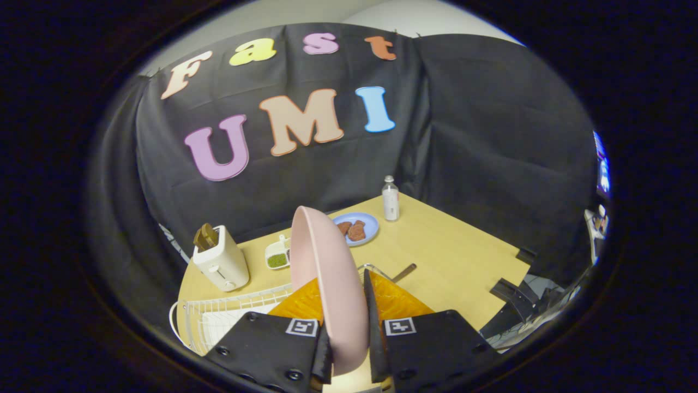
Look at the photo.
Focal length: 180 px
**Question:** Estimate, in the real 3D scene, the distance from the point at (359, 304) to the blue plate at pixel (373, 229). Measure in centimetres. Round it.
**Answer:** I'd say 59 cm.

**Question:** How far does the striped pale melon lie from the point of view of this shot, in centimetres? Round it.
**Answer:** The camera can't see the striped pale melon from here.

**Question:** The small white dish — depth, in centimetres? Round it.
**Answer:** Looks like 57 cm.

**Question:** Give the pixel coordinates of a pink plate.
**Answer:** (327, 273)

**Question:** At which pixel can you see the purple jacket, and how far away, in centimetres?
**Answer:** I can't find the purple jacket in this picture.

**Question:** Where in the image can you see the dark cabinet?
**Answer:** I can't see the dark cabinet here.

